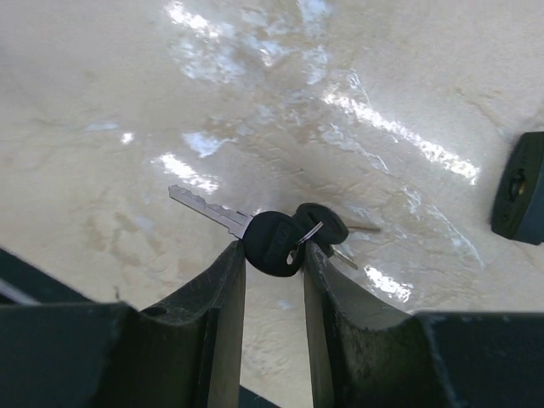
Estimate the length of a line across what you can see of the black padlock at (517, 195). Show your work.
Real size ≈ 5.3 cm
Opposite edges: (517, 144), (517, 240)
Size in the image = 240 - 144 = 96 px
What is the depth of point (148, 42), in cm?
20.4
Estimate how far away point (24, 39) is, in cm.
21.5
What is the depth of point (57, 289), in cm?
24.6
